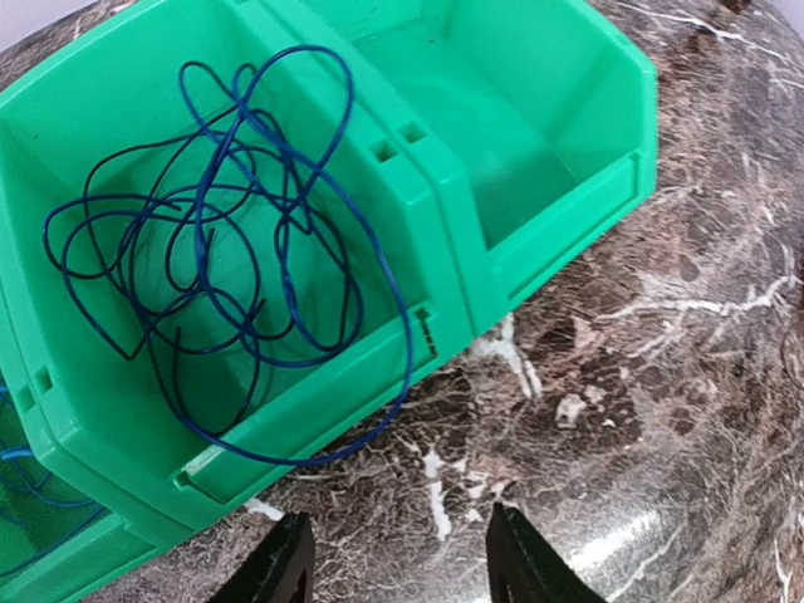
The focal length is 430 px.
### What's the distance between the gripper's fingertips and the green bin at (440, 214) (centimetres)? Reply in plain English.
roughly 8.2 centimetres

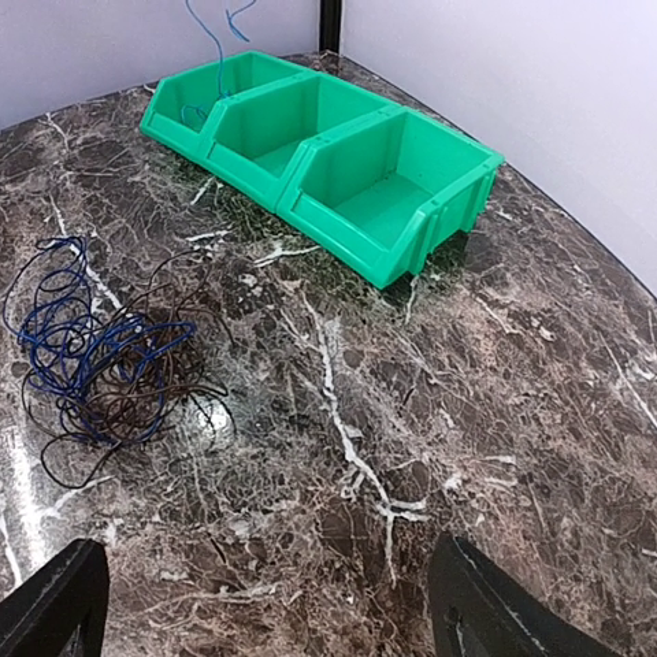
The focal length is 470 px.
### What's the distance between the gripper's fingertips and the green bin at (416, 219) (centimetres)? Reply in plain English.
roughly 28.7 centimetres

